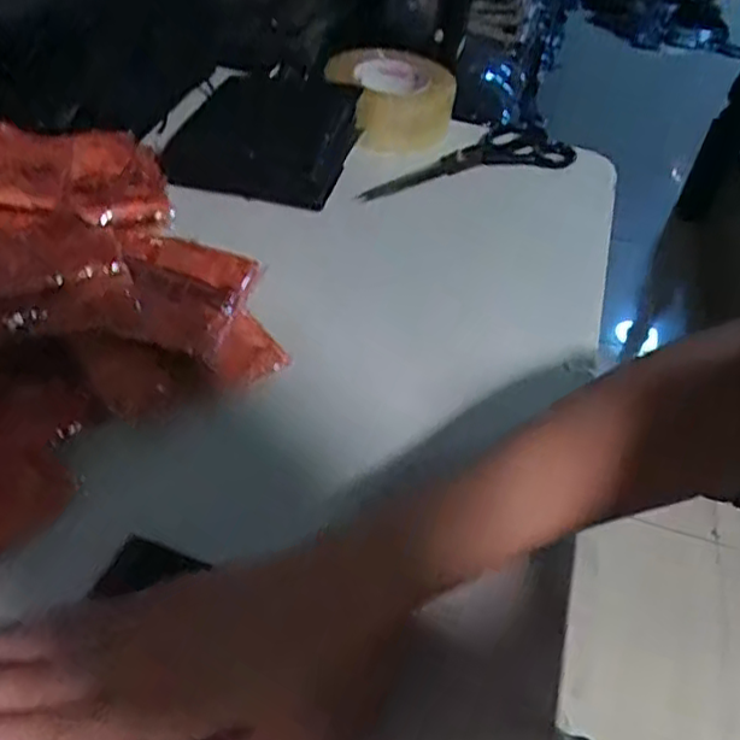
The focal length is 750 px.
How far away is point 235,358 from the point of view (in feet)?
1.60

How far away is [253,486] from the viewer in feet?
1.42

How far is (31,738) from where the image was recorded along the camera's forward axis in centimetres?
30.9

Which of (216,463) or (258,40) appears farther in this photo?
(258,40)

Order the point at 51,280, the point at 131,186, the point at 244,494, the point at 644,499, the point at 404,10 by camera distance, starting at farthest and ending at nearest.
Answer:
1. the point at 404,10
2. the point at 131,186
3. the point at 51,280
4. the point at 244,494
5. the point at 644,499

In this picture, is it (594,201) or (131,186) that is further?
(594,201)

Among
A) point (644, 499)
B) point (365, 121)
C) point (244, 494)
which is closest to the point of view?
point (644, 499)

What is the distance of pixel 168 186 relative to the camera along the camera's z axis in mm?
652

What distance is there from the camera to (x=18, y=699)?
1.043 ft

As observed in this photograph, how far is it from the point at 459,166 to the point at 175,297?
329 mm

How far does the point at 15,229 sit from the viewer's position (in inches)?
19.07

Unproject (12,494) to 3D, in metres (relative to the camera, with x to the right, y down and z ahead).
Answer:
(-0.192, 0.067, 0.403)

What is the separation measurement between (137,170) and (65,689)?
0.40 meters

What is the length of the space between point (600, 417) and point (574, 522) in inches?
2.20

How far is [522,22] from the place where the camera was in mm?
1274

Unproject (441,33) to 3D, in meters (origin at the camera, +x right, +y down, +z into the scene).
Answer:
(0.072, -0.341, 0.762)

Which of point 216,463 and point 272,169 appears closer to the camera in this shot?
point 216,463

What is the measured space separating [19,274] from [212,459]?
0.558 ft

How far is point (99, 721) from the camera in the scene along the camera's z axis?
31.3 centimetres

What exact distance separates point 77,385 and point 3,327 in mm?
53

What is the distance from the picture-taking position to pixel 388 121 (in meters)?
0.76

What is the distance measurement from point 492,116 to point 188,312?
0.51 meters

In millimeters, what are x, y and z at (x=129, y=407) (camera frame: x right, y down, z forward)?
(-142, 22, 444)
